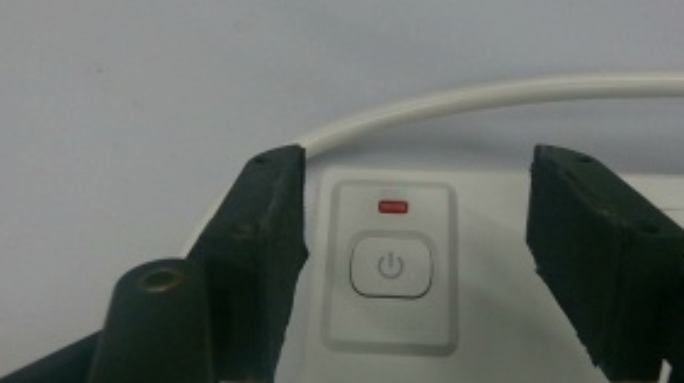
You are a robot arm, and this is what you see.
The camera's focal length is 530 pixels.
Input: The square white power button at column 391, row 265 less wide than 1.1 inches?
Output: yes
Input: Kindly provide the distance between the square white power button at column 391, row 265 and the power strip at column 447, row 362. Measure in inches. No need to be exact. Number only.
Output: 1
